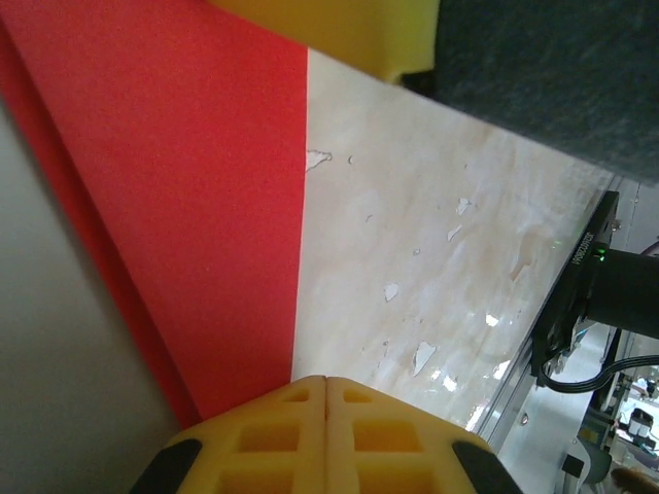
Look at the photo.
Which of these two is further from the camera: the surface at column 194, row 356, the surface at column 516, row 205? the surface at column 516, row 205
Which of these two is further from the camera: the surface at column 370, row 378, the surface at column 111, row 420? the surface at column 370, row 378
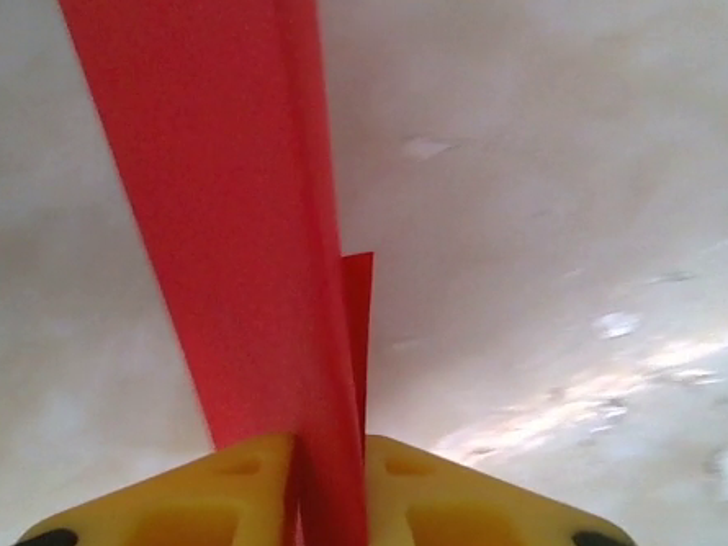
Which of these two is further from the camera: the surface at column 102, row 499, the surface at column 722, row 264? the surface at column 722, row 264
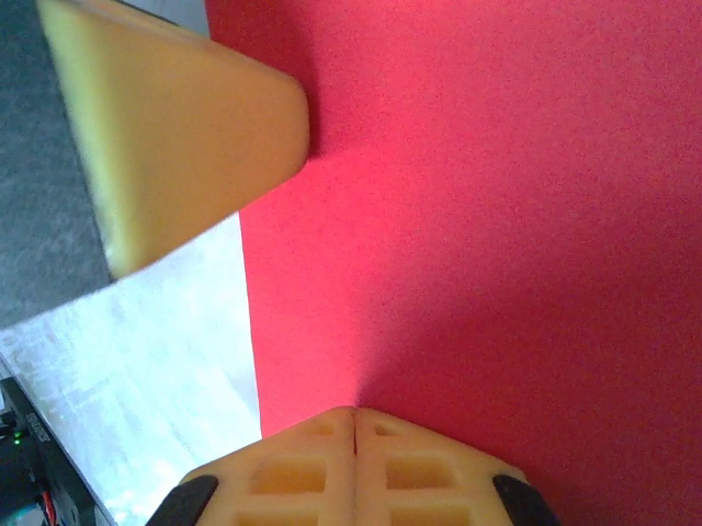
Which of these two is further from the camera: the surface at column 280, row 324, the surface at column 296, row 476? the surface at column 280, row 324
